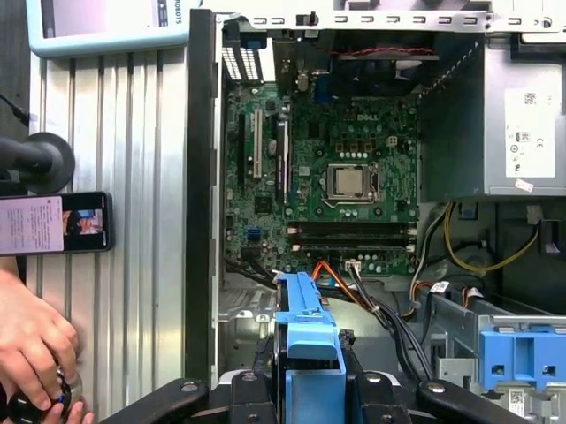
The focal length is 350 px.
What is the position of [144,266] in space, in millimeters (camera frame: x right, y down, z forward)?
(-185, 67, 465)

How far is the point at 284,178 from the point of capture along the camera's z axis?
376 mm

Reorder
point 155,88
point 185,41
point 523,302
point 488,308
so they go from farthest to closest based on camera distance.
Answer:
point 155,88
point 185,41
point 523,302
point 488,308

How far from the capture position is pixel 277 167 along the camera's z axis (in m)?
0.377

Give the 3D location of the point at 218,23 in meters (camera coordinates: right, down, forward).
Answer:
(-0.055, -0.166, 0.299)

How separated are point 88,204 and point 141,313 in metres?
0.160

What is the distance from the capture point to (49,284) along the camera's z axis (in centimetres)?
46.7

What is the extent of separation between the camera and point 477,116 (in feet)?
1.040

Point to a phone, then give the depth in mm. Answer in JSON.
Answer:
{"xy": [53, 223], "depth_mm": 456}

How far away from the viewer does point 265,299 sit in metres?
0.375

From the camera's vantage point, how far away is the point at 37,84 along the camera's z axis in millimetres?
470

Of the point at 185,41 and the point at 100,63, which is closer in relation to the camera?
the point at 185,41

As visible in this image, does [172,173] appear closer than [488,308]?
No

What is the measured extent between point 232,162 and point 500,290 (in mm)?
376

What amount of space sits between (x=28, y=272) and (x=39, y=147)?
0.556 feet

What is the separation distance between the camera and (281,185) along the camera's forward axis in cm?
37.6

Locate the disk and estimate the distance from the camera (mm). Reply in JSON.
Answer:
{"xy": [309, 322], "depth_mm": 140}

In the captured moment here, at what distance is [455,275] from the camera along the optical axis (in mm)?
438

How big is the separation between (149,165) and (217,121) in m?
0.208
